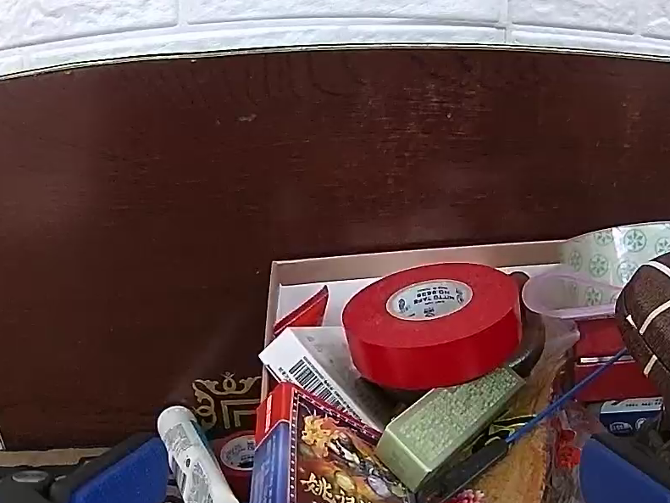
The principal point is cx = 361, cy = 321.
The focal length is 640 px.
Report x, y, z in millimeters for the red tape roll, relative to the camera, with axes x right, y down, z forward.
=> 21, 12, 236
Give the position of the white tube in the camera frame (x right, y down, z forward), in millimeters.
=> -98, 102, 330
